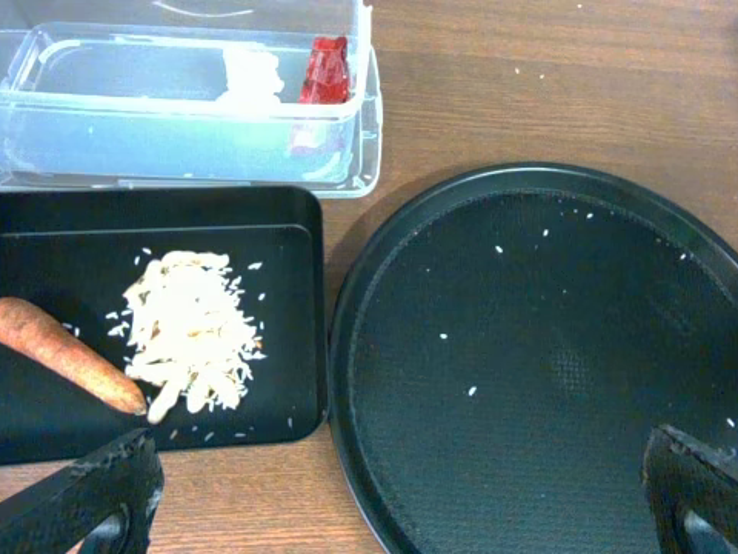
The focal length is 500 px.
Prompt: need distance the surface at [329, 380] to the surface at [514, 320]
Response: 6.0 in

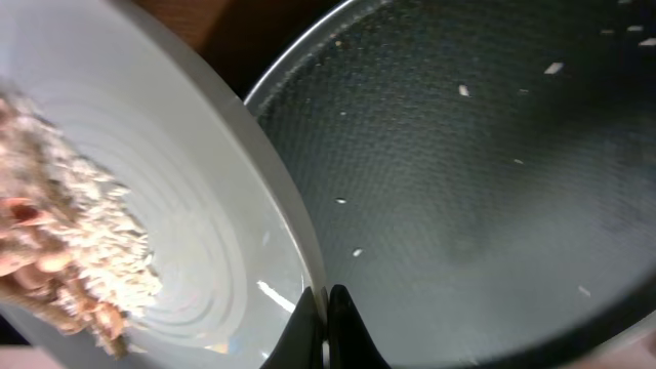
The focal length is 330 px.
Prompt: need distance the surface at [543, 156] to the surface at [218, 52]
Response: 7.4 in

